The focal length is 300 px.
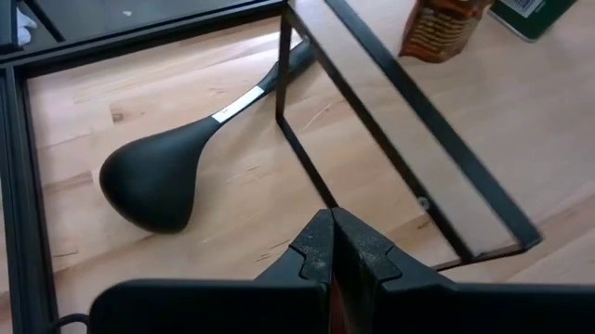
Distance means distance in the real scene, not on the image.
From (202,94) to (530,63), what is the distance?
1.005 feet

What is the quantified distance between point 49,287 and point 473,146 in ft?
1.104

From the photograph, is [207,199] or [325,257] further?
[207,199]

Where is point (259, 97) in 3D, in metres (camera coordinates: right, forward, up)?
(-0.044, 0.328, 0.078)

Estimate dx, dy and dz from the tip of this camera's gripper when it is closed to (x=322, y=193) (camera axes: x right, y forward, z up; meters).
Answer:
(0.013, 0.197, -0.005)

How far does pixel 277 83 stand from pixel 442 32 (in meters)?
0.144

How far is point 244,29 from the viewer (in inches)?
15.57

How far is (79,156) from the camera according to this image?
305 mm

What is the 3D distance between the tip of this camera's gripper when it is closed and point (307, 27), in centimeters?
12.9

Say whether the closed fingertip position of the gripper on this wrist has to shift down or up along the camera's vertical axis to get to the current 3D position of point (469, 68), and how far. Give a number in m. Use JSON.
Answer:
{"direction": "up", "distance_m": 0.084}

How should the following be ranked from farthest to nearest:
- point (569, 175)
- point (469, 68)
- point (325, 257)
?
point (469, 68) → point (569, 175) → point (325, 257)

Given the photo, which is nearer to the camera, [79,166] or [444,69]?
[444,69]

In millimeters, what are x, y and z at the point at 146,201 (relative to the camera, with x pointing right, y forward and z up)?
(-129, 251, -27)

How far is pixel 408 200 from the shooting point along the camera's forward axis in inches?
12.18

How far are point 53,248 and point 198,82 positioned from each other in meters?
0.220

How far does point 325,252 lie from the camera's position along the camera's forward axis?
2.79 inches

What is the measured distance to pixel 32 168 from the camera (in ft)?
0.953

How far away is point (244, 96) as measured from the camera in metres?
0.320

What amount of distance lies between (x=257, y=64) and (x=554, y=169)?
12.25 inches

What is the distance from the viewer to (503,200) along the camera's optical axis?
0.115 m

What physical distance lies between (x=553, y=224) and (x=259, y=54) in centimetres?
38.1

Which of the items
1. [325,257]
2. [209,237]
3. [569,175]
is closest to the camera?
[325,257]

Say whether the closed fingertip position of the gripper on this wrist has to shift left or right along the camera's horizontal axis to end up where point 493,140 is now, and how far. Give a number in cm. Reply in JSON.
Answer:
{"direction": "right", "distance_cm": 10.0}

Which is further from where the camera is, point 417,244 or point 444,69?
point 417,244

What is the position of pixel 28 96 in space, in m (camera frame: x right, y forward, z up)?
(-0.301, 0.330, 0.081)

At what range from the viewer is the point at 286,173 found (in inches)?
12.31

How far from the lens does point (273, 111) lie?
1.129ft
